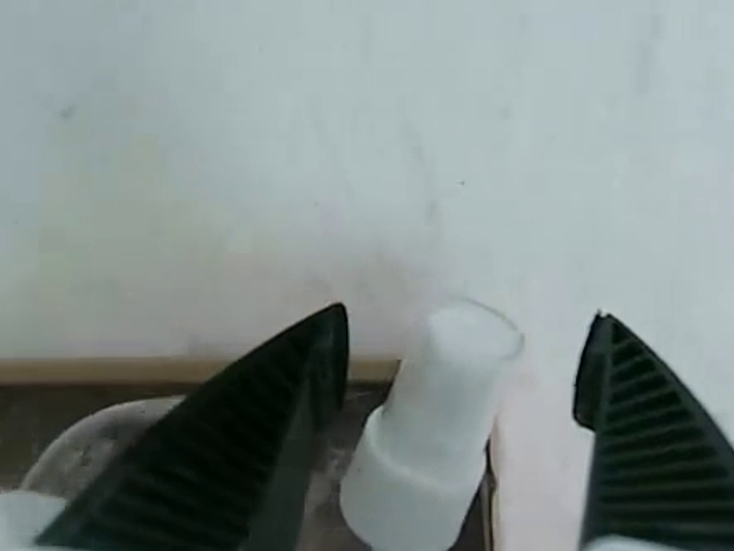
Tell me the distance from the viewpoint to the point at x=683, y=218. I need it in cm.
18.2
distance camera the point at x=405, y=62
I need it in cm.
20.4
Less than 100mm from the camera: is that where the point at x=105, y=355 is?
no
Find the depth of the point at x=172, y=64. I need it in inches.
8.7
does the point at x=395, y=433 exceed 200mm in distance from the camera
no
